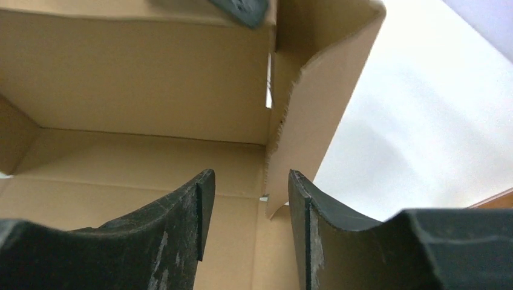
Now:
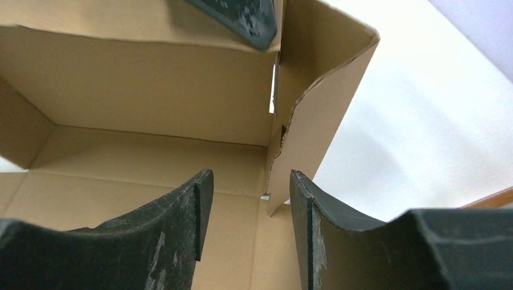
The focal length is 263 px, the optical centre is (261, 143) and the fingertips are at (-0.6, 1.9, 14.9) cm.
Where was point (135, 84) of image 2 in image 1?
[121, 80]
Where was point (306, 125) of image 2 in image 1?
[304, 116]
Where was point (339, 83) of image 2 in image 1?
[341, 63]
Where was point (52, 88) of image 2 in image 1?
[32, 87]
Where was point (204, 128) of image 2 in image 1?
[199, 126]
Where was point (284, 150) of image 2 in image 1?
[281, 144]
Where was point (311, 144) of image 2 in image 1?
[312, 138]
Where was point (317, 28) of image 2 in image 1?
[316, 7]
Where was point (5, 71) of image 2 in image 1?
out of view
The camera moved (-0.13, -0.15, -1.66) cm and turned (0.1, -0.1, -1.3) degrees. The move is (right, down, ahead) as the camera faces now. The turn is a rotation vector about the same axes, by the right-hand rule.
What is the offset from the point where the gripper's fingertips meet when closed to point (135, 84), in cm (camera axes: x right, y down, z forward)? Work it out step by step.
In image 1: (121, 80)
Lens distortion: small
Corrected for the turn = (121, 80) rotated by (-0.1, 0.1, 1.3) degrees = (123, 77)
Disparity in x = 123 - 135 = -12 px
Pixels from centre = 123 - 261 = -138 px
Depth = (focal length · move right - pixels from centre · move ahead) / disparity = (263 · (-0.13) - (-138) · (-1.66)) / (-12) = (-34.19 - 229.08) / (-12) = -263.27 / (-12) = 21.9 cm
Right of the camera = (x - centre x) · depth / focal length = (135 - 261) · 21.9 / 263 = -10.5 cm
Down from the camera = (y - centre y) · depth / focal length = (84 - 143) · 21.9 / 263 = -4.9 cm
From the fingertips = (right, down, depth) - fingertips = (-10.5, -4.9, 21.9) - (-0.6, 1.9, 14.9) = (-9.9, -6.8, 7.0) cm
Between the fingers? no
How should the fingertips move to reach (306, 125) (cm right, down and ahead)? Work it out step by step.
In image 1: (304, 116)
Lens distortion: small
Corrected for the turn = (304, 116) rotated by (-0.1, 0.1, 1.3) degrees = (305, 117)
Disparity in y = 117 - 125 = -8 px, too small to triangulate
Depth by eye ≈ 14.5 cm
Right of the camera = (x - centre x) · depth / focal length = (306 - 261) · 14.5 / 263 = 2.5 cm
Down from the camera = (y - centre y) · depth / focal length = (125 - 143) · 14.5 / 263 = -1.0 cm
From the fingertips = (right, down, depth) - fingertips = (2.5, -1.0, 14.5) - (-0.6, 1.9, 14.9) = (3.1, -2.9, -0.4) cm
Between the fingers? no
